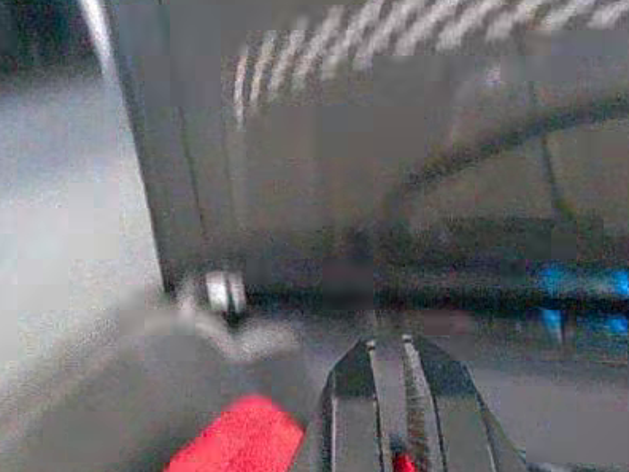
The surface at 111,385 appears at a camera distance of 38 cm.
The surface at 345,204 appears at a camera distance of 37 cm.
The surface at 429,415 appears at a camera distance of 8 cm.
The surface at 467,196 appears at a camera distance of 33 cm.
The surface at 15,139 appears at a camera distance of 51 cm.
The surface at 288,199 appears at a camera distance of 38 cm.
